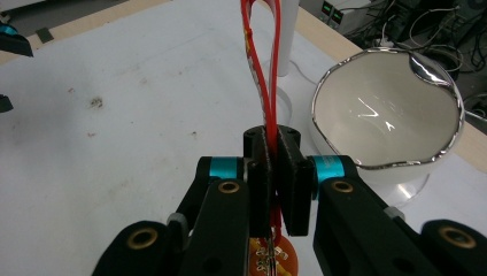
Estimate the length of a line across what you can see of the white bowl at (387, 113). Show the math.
Physical size: about 12.5 cm
Opposite edges: (325, 73), (448, 153)
Size in the image = sqrt((448 - 325)^2 + (153 - 73)^2) = 147 px
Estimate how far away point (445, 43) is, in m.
1.281
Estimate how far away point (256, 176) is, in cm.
8.2
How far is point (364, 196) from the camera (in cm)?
6.7
